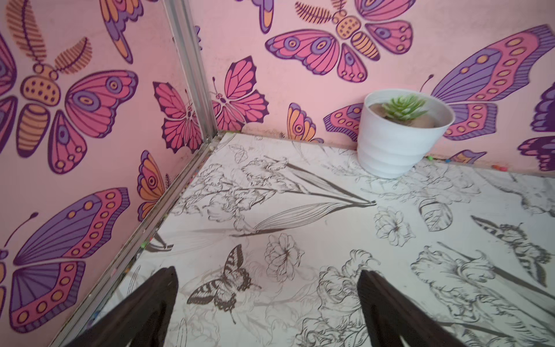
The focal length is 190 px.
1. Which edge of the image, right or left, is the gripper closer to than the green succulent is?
left
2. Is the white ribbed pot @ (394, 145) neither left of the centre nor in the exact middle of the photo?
yes
